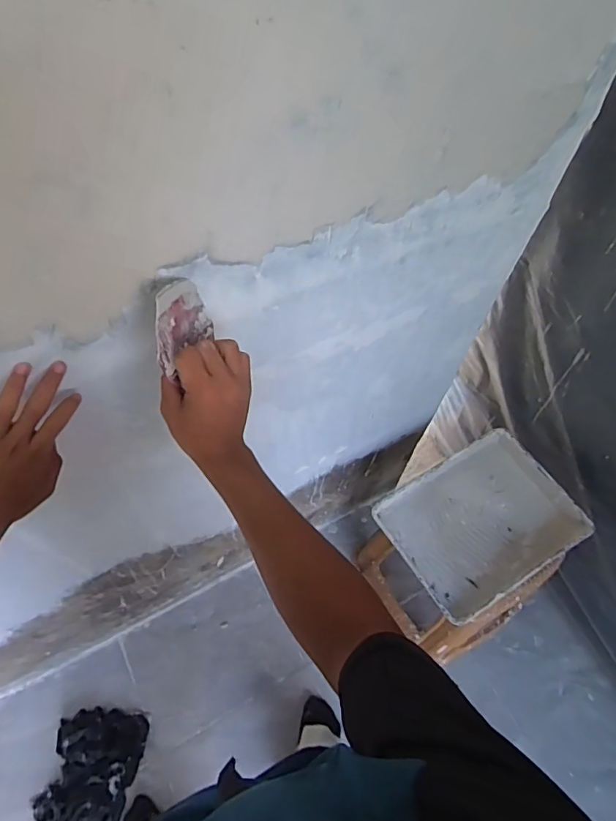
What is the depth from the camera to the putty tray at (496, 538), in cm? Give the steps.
Opposite edges: (415, 577), (553, 478)
Physical size parallel to the image plane ≈ 34.2 cm
Size in the image = √((553 − 415)² + (577 − 478)²) = 170 px
Focal length ≈ 500 px
Depth = focal length × physical size / size in the image = 500 × 34.2 / 170 = 100.6 cm
